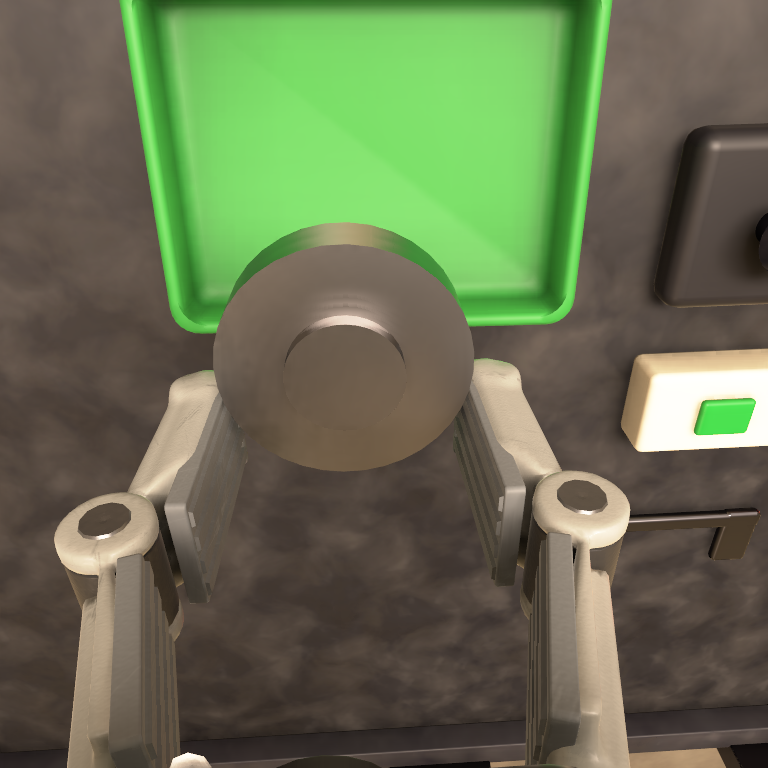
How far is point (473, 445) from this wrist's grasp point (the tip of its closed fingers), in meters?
0.027

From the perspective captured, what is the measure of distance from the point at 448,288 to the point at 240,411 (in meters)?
0.049

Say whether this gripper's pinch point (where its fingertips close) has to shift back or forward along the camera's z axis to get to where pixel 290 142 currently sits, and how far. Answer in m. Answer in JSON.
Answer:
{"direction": "forward", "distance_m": 0.139}

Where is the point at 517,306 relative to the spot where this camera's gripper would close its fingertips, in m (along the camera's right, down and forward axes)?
(0.070, -0.049, 0.159)

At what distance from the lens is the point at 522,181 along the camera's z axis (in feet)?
0.941

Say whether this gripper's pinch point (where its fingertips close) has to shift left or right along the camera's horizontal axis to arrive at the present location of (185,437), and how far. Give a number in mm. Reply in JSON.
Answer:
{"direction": "left", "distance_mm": 29}

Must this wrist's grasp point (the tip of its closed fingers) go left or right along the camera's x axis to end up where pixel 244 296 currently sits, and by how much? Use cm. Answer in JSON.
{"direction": "left", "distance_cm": 1.8}

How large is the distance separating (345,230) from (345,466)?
0.051m

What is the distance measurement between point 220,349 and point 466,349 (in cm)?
4.8

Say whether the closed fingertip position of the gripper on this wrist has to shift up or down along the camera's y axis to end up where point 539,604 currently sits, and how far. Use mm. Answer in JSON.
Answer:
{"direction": "down", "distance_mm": 18}

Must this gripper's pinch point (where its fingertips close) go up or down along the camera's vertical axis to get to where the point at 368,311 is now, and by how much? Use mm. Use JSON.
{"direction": "up", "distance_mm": 27}

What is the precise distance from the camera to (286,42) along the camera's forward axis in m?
0.258

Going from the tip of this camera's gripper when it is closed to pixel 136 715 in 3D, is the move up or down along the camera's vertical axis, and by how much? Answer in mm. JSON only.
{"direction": "down", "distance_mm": 25}

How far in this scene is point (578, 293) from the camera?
0.389 meters

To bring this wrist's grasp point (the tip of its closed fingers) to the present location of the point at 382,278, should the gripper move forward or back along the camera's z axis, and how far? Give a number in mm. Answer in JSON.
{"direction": "back", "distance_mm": 19}

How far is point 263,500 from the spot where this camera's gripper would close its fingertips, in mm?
345

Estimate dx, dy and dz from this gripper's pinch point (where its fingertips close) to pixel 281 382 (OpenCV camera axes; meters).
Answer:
(-0.013, -0.013, -0.008)

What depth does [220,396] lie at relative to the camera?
13.0 cm

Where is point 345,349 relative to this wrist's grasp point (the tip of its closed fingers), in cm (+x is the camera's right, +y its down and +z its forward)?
(0.0, -1.9, -1.6)

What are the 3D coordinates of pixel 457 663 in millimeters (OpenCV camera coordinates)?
(67, 255, 577)
